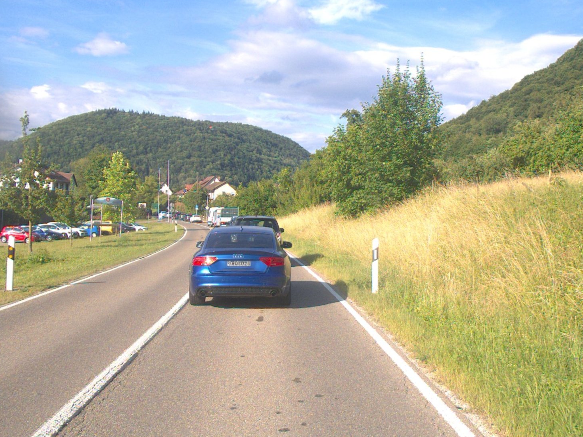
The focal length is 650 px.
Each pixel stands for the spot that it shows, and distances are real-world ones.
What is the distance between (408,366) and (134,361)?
2975 mm

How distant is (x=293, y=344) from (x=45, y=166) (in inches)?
1233

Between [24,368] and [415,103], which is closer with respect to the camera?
[24,368]

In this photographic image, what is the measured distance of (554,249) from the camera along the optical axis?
11.3 m

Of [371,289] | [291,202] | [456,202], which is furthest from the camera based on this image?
[291,202]

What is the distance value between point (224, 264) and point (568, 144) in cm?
3697

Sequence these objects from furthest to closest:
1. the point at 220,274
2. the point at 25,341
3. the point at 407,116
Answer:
the point at 407,116, the point at 220,274, the point at 25,341

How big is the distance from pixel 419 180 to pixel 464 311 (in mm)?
26082

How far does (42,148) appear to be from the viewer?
3633 centimetres

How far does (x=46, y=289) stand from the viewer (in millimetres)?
14059

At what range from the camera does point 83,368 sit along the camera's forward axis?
22.2ft

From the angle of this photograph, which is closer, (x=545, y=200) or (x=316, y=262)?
(x=545, y=200)

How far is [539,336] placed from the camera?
694 cm

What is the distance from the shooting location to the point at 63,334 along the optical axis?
8563 mm

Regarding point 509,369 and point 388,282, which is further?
point 388,282

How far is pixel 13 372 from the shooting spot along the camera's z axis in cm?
647

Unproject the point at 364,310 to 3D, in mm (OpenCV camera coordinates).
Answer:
(1265, 1518, 11109)

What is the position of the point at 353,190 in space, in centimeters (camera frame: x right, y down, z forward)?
(416, -181, 4349)

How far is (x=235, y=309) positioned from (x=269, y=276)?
1.04 m

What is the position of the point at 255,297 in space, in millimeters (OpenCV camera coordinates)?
(-607, 1267, 10881)

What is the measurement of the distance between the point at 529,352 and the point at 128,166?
202 ft

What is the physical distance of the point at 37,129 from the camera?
3496cm

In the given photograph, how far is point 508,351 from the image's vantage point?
635 cm
